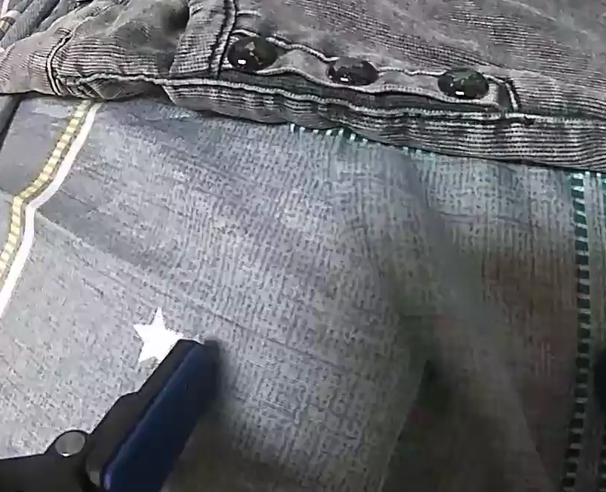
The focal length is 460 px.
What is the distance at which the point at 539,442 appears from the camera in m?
0.086

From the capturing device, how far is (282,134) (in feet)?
0.450

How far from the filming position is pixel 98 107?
0.549ft

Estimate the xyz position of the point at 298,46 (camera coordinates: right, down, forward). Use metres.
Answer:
(-0.003, -0.060, 0.129)

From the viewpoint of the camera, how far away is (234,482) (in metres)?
0.099

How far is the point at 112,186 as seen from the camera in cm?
14.7

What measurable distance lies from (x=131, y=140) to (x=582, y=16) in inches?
6.85

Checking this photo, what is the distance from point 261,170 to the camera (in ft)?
0.435

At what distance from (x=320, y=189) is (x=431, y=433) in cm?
6.9

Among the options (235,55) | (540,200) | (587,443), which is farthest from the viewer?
(235,55)

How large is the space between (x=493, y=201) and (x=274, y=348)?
6.8cm

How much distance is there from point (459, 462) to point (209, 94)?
124 mm

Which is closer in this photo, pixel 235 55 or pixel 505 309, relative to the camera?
pixel 505 309

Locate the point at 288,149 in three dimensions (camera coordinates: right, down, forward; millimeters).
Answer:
(-5, -28, 134)

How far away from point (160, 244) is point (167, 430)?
58 millimetres

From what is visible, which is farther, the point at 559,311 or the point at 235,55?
the point at 235,55

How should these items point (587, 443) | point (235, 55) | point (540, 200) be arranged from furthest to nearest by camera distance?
1. point (235, 55)
2. point (540, 200)
3. point (587, 443)

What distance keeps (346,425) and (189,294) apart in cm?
5.3

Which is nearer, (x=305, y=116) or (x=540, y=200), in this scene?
(x=540, y=200)

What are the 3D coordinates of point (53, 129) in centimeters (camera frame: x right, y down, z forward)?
(-11.0, -4.6, 17.0)

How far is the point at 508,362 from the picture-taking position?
0.309ft

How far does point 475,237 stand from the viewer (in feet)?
0.359

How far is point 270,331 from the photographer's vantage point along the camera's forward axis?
11.1cm
